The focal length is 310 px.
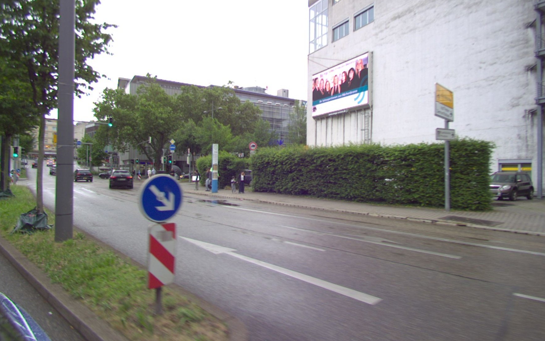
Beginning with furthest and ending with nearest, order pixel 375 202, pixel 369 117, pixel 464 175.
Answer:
1. pixel 369 117
2. pixel 375 202
3. pixel 464 175

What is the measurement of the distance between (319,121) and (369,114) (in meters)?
8.15

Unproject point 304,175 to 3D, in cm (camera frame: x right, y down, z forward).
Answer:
(188, 26, 1817)

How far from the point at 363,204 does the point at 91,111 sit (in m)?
50.5

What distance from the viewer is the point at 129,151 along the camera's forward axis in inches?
2676

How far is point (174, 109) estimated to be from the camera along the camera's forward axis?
53.3 meters

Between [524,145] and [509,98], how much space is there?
3447 millimetres

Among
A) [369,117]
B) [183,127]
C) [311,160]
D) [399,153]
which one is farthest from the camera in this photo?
[183,127]

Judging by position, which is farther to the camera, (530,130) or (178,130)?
(178,130)

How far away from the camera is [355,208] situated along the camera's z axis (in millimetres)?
13788

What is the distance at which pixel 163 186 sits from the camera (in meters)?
30.0

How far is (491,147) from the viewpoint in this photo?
39.6 ft

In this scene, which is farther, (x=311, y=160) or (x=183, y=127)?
(x=183, y=127)

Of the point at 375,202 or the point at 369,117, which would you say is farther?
the point at 369,117

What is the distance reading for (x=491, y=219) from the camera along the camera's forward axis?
35.5 feet

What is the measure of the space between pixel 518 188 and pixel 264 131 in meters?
32.1

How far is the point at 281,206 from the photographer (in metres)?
15.5

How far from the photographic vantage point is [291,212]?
12826mm

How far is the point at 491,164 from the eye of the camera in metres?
12.1

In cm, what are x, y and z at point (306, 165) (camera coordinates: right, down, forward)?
(197, -27, 1802)

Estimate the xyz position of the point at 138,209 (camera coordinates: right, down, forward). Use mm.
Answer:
(-5438, 1538, 12530)

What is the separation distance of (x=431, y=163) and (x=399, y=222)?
3.84 metres

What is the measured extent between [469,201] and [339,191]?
19.9 ft
